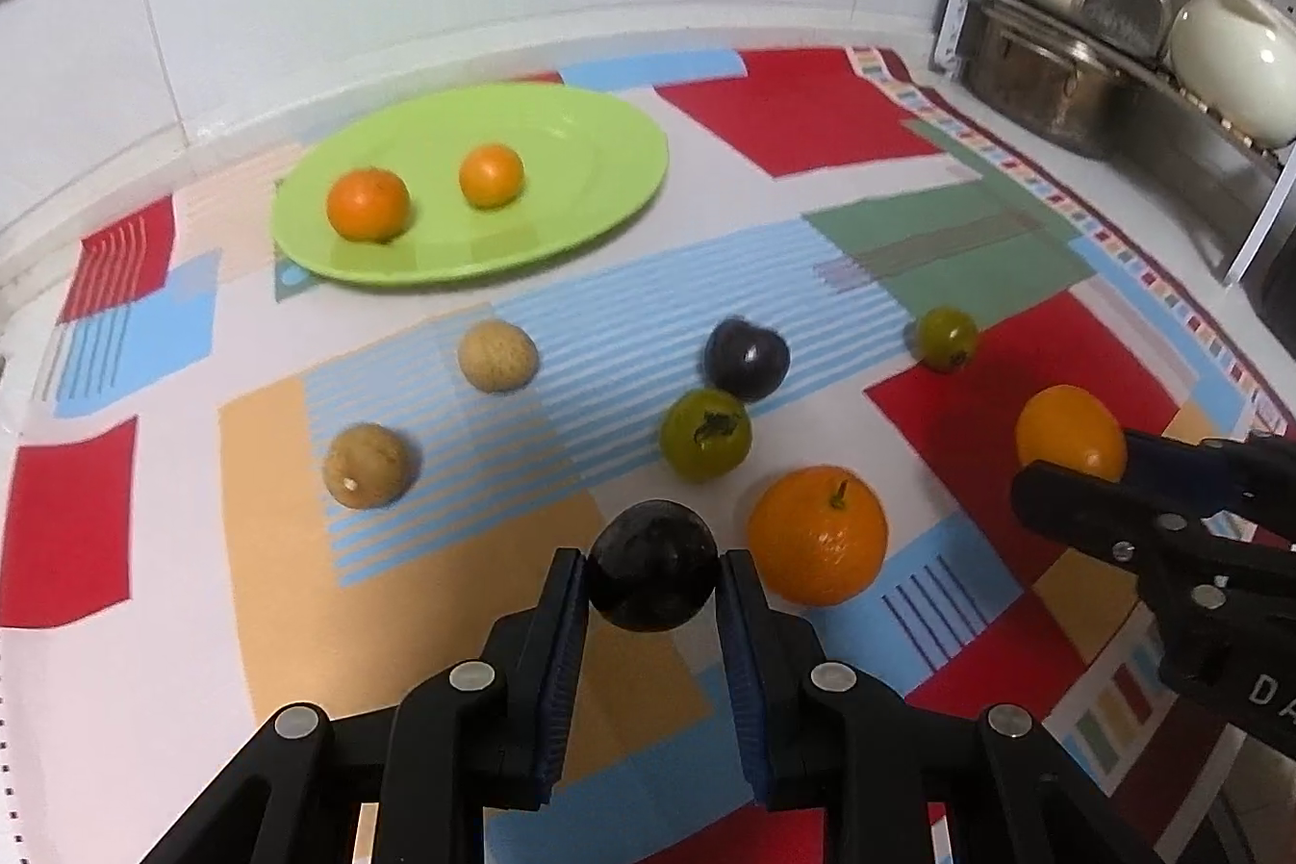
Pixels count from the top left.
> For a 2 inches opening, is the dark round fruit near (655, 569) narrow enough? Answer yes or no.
yes
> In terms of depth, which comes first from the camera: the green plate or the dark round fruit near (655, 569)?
the dark round fruit
